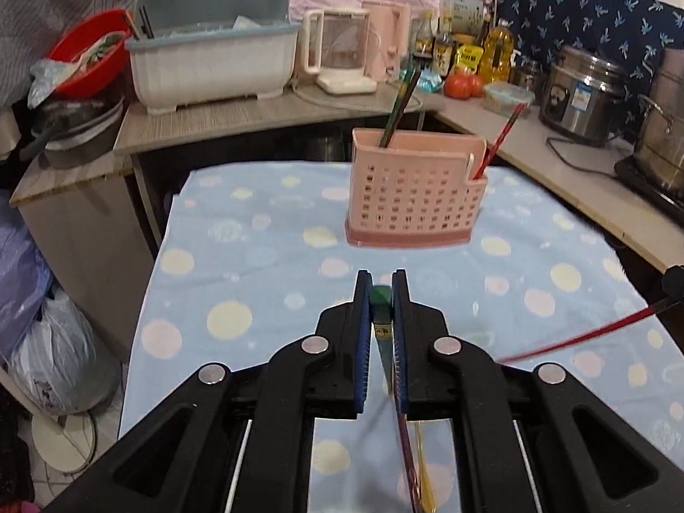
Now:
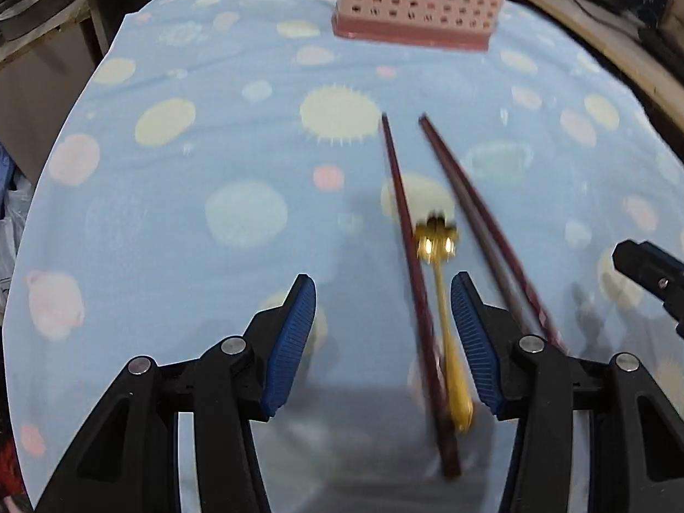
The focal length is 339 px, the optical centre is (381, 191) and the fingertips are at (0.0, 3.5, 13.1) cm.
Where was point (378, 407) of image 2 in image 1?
[379, 499]
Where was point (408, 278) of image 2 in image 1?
[398, 432]
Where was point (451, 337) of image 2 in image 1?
[423, 464]
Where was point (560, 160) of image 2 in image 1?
[517, 337]
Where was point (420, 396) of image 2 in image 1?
[405, 494]
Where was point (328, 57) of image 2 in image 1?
[344, 269]
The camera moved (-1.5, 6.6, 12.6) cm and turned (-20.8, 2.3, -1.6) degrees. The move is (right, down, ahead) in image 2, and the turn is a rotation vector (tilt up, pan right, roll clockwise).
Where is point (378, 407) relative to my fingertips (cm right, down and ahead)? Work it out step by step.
Same point in image 1: (379, 499)
Lens distortion: too large to triangulate
Estimated depth: about 13.5 cm
Right of the camera: about -0.2 cm
Down from the camera: about 10.1 cm
From the fingertips = (right, down, depth) - fingertips = (-0.2, 10.1, 13.5) - (0.0, 3.5, 13.1) = (-0.2, 6.6, 0.4) cm
If I closed now, would that point be between the fingertips? no
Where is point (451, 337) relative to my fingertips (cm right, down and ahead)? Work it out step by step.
Same point in image 1: (423, 464)
Lens distortion: too large to triangulate
Estimated depth: about 16.2 cm
Right of the camera: about 3.6 cm
Down from the camera: about 7.6 cm
From the fingertips = (right, down, depth) - fingertips = (3.6, 7.6, 16.2) - (0.0, 3.5, 13.1) = (3.6, 4.1, 3.1) cm
If I closed now, would that point be between the fingertips? no
